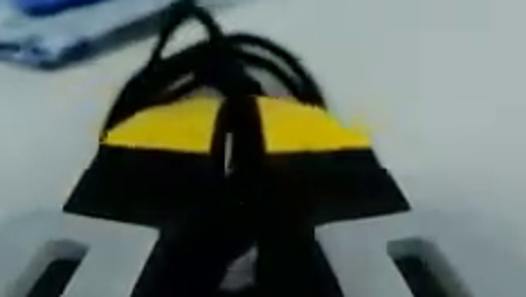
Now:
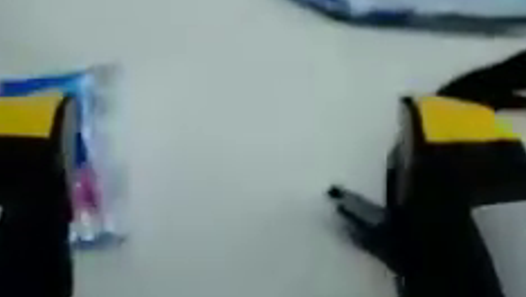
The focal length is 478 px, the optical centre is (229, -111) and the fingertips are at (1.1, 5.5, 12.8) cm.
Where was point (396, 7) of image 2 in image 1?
[78, 39]
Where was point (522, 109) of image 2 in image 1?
[179, 97]
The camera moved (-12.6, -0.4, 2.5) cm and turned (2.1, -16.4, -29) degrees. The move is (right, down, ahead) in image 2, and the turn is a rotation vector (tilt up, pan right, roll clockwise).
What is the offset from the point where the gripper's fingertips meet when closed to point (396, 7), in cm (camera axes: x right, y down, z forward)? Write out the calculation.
Same point in image 1: (78, 39)
Lens distortion: too large to triangulate
Depth by eye ≈ 22.1 cm
Right of the camera ≈ 8.2 cm
Down from the camera ≈ 5.8 cm
Offset = (right, down, depth) − fingertips = (8.2, 5.8, 22.1) − (1.1, 5.5, 12.8) = (7.1, 0.3, 9.3) cm
Is that point where the fingertips would close? no
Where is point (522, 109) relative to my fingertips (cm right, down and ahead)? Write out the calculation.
Same point in image 1: (179, 97)
Lens distortion: too large to triangulate
Depth by eye ≈ 15.6 cm
Right of the camera ≈ 12.2 cm
Down from the camera ≈ 9.1 cm
Offset = (right, down, depth) − fingertips = (12.2, 9.1, 15.6) − (1.1, 5.5, 12.8) = (11.1, 3.6, 2.8) cm
Is that point where the fingertips would close? no
